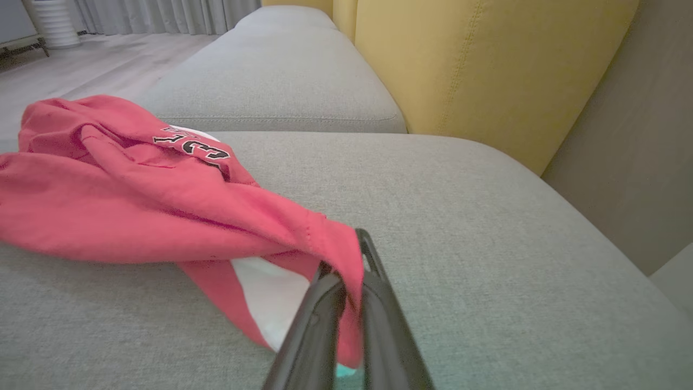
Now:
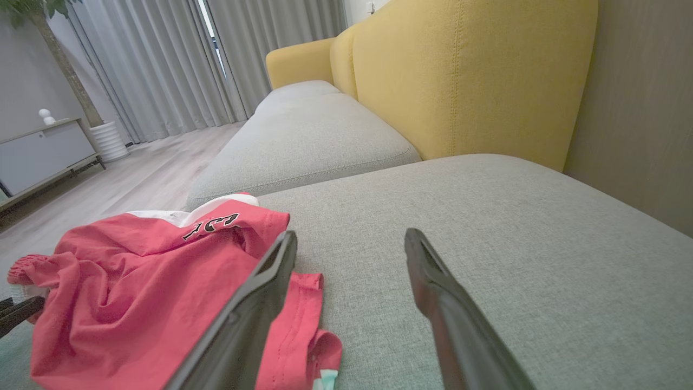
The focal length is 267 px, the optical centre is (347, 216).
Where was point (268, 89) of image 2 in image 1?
[257, 3]
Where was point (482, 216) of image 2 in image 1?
[458, 218]
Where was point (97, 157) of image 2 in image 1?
[40, 39]
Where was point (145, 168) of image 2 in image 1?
[96, 65]
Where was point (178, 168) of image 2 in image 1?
[135, 73]
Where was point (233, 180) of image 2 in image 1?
[185, 104]
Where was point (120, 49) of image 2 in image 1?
out of view
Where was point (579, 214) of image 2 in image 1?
[559, 239]
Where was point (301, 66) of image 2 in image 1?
out of view
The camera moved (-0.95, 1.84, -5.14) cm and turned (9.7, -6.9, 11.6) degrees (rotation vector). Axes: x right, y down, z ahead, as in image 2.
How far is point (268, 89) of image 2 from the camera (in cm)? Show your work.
Same point in image 1: (257, 3)
Lens distortion: small
Without the rotation = (257, 3) rotated by (-9.7, 6.9, -11.6) degrees = (268, 90)
Disparity in y = 90 - 89 = 1 px, too small to triangulate
Depth: about 324.0 cm
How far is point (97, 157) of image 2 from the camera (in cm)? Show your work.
Same point in image 1: (40, 39)
Lens distortion: too large to triangulate
Depth: about 236.2 cm
